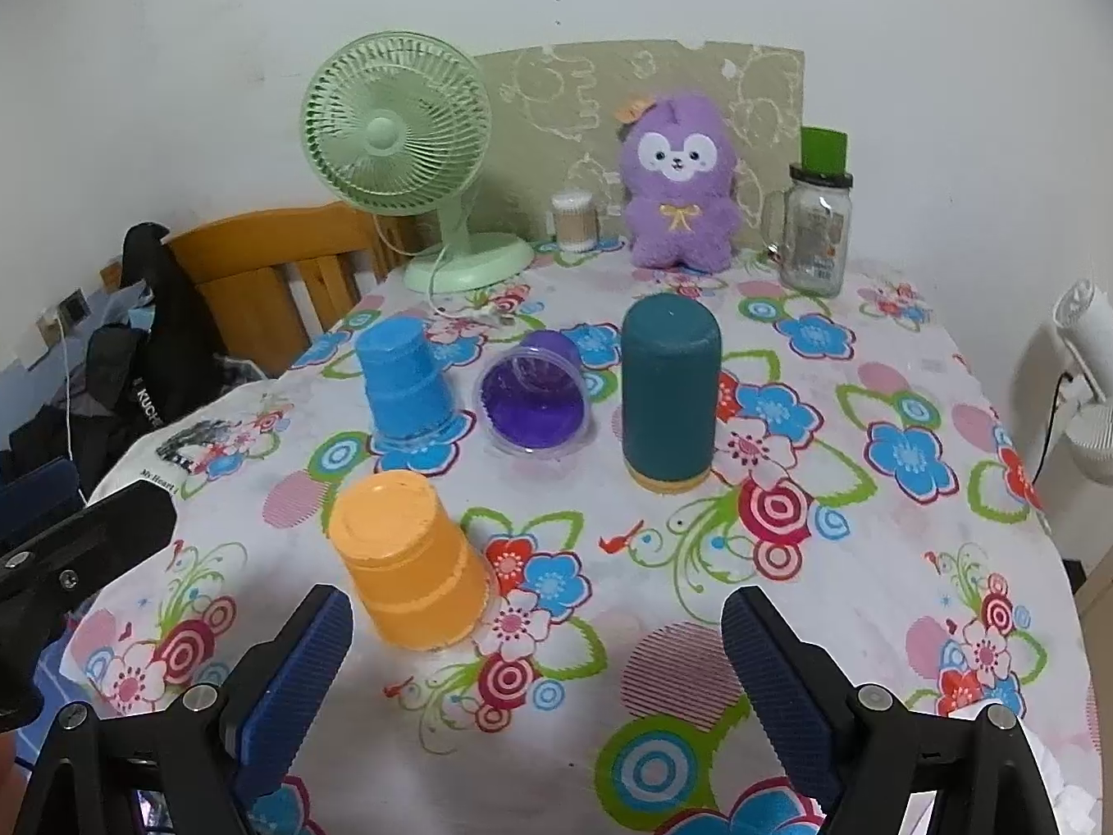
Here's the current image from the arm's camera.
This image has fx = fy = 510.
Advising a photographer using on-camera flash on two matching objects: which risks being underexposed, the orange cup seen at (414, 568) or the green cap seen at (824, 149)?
The green cap
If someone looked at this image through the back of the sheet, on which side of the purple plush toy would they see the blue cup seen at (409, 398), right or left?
Right
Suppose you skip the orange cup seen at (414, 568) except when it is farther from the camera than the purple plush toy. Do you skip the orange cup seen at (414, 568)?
Yes
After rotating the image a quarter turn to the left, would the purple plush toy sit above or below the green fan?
Above
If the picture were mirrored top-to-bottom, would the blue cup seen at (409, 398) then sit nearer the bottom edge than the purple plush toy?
No
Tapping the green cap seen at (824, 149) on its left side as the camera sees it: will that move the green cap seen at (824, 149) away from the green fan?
Yes
